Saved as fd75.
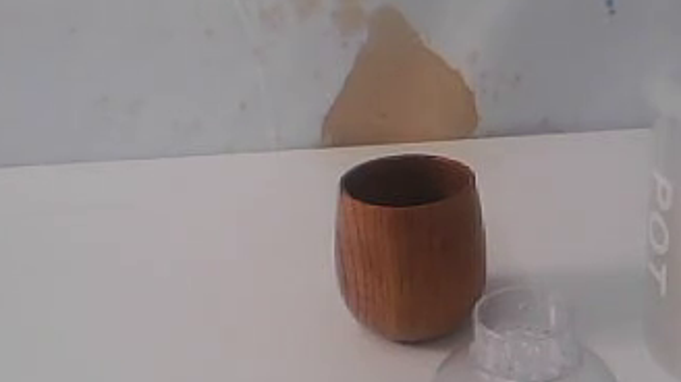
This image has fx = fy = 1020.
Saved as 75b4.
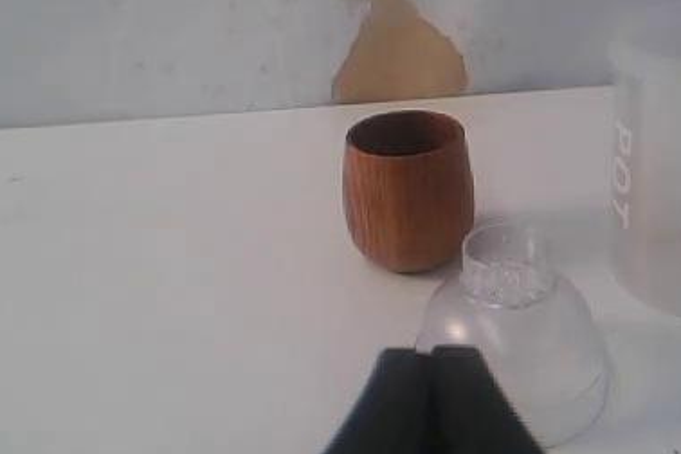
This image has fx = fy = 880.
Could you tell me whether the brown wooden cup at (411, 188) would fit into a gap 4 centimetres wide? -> No
